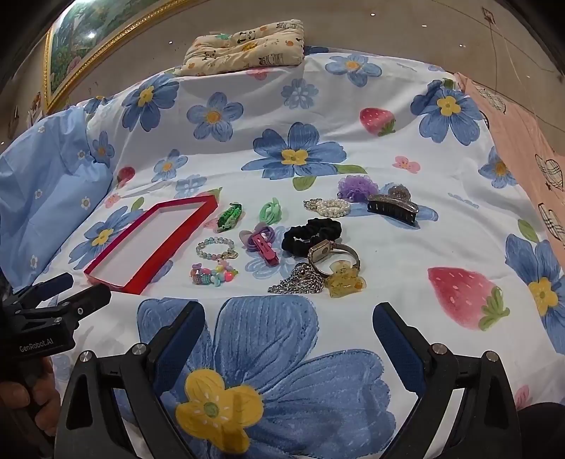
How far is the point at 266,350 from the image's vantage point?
0.573ft

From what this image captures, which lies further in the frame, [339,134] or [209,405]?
[339,134]

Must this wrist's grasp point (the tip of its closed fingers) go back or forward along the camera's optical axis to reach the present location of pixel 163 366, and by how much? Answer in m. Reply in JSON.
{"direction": "back", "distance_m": 0.067}

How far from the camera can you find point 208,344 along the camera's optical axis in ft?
0.591

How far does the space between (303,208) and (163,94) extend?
634mm

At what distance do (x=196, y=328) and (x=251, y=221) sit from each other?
29.4 centimetres

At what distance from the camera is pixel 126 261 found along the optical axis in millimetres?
353

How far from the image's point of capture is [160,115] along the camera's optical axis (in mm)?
551

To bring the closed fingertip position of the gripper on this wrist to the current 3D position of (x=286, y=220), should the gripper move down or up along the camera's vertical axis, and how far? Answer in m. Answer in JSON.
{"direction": "up", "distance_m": 0.073}

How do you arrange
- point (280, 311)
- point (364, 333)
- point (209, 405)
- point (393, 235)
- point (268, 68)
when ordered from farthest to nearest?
point (268, 68), point (393, 235), point (280, 311), point (364, 333), point (209, 405)

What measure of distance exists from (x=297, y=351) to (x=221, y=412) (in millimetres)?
86

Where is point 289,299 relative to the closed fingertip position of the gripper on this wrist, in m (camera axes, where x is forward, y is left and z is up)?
(0.077, -0.001, -0.019)

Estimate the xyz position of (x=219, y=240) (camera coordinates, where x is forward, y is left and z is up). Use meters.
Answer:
(0.352, 0.114, 0.003)

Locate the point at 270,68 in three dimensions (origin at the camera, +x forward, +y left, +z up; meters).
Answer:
(0.516, 0.051, 0.541)

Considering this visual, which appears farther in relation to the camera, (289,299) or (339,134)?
(339,134)

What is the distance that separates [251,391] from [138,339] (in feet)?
0.486

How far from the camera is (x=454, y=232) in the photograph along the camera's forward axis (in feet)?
0.912

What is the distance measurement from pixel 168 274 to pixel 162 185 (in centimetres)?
43.2

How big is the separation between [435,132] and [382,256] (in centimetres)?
49.8

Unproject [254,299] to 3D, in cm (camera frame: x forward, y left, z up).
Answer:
(20.9, 3.2, -5.6)

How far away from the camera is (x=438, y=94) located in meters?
0.441

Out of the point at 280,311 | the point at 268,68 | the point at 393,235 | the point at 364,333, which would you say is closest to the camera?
the point at 364,333

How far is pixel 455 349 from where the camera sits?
0.464 ft

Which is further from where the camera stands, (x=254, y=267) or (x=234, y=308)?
(x=254, y=267)

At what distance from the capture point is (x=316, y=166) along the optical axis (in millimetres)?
523

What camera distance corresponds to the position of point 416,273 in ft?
0.749

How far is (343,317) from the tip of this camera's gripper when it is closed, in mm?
83
